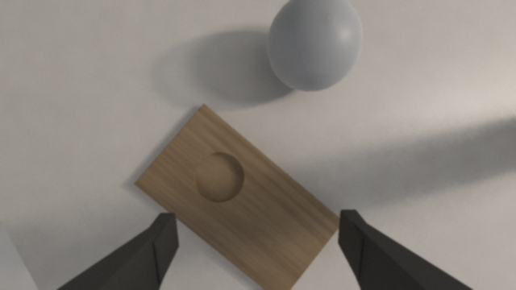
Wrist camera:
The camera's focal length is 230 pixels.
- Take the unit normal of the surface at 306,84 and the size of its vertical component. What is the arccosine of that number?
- 78°
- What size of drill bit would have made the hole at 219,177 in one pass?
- 41 millimetres
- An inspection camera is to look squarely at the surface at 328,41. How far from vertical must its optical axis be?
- 23°
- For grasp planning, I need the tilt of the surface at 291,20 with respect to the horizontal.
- 40°
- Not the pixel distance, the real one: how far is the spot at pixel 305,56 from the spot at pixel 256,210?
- 121 millimetres
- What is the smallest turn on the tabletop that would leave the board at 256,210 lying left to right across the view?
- 40°
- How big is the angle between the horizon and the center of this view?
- 85°
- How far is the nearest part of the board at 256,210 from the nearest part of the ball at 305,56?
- 53 millimetres
